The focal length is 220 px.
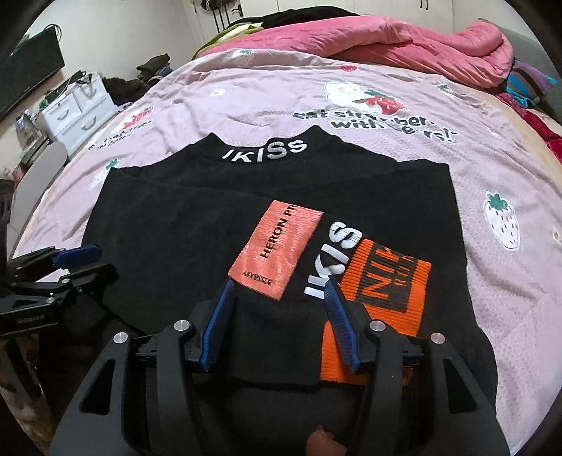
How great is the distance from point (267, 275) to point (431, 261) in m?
0.109

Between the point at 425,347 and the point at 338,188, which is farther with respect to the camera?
the point at 338,188

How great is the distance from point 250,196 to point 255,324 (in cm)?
10.5

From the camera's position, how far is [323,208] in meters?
0.159

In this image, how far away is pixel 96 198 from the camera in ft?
0.777

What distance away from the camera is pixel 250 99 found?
0.342m

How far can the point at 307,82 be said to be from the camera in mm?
366

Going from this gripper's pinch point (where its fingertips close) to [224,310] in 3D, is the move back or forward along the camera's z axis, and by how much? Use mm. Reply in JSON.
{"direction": "back", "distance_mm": 30}

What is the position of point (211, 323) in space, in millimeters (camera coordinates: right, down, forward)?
(-28, 39, 81)

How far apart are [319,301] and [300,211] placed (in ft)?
0.220

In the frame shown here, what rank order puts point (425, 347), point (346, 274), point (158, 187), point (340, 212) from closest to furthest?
point (425, 347)
point (346, 274)
point (340, 212)
point (158, 187)

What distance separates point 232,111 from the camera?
317 millimetres

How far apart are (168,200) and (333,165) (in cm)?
16.2

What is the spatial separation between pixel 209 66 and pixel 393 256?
648 millimetres

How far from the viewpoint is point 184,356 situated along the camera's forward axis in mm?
61

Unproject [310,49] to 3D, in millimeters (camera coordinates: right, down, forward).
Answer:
(97, -561, 485)

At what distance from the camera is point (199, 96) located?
1.244 feet

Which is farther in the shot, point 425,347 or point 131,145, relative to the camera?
point 131,145

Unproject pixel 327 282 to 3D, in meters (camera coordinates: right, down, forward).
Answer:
(0.026, 0.028, 0.112)

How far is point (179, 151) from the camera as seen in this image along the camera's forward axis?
0.240 m

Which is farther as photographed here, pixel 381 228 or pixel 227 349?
pixel 381 228

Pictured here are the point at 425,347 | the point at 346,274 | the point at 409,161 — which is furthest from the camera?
the point at 409,161

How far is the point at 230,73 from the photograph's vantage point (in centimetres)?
43.5

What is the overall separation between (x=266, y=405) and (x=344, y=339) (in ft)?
0.199

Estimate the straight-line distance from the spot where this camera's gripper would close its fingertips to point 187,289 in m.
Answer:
0.061

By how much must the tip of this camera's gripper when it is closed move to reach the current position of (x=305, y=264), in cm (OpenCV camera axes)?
(1.5, -1.5, 0.3)

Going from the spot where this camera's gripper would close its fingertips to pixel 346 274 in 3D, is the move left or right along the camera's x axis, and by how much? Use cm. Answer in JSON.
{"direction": "right", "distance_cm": 3.8}
